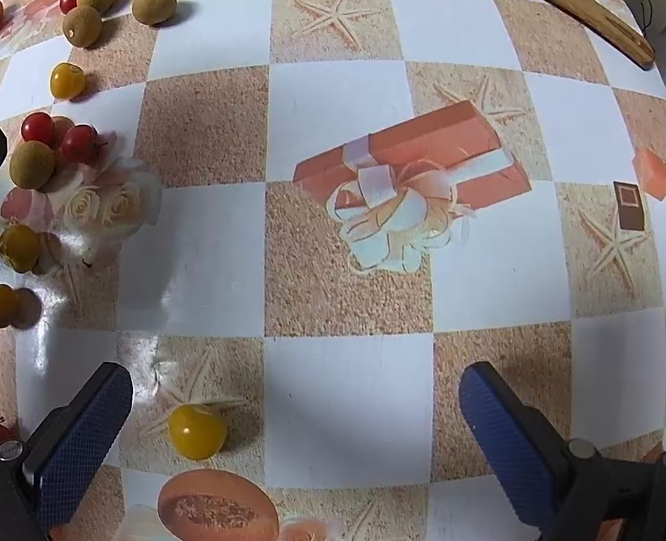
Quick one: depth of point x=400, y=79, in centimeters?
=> 16.8
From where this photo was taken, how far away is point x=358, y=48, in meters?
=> 0.171
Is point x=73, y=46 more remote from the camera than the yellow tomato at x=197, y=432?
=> Yes.
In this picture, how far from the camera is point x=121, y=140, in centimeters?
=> 16.4
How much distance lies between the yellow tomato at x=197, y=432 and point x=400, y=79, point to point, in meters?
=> 0.175
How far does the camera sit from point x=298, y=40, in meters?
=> 0.172
